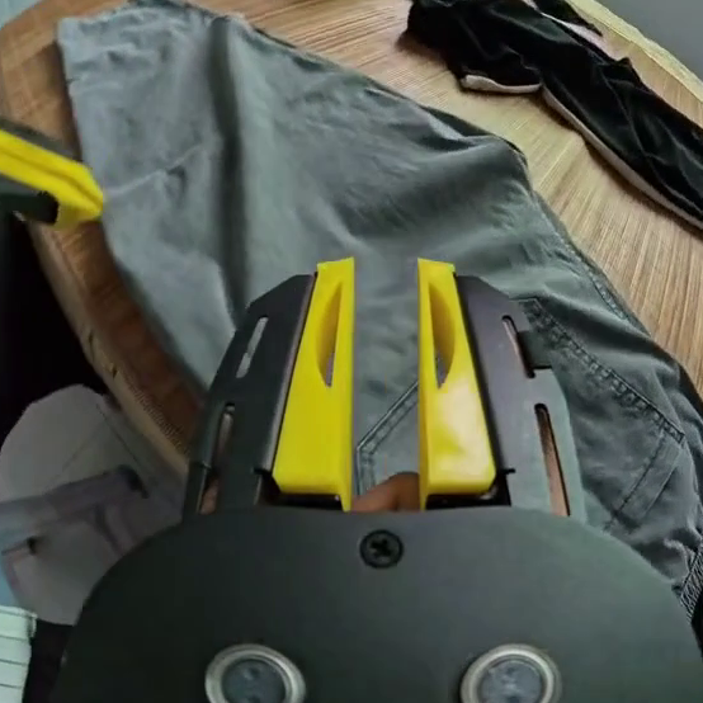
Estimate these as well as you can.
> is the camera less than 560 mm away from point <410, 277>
Yep.
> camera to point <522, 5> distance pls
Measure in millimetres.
355
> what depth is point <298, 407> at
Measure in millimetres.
77
